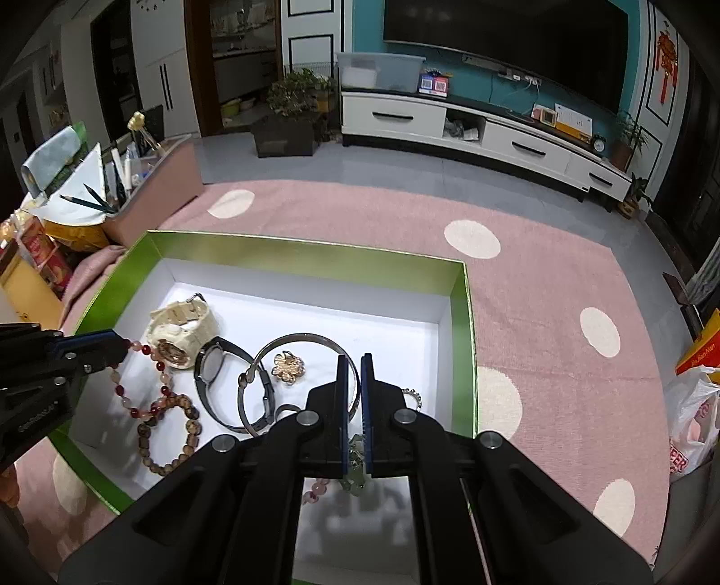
The gold brooch at pixel x=288, y=368 is roughly 2.3 cm across.
The box at pixel x=401, y=307 and the cream watch at pixel x=186, y=332 are 16.8 cm apart.
Depth comparison of the cream watch at pixel x=186, y=332 and the box at pixel x=401, y=307: the farther is the box.
The depth of the gold brooch at pixel x=288, y=368 is 18.7 cm.
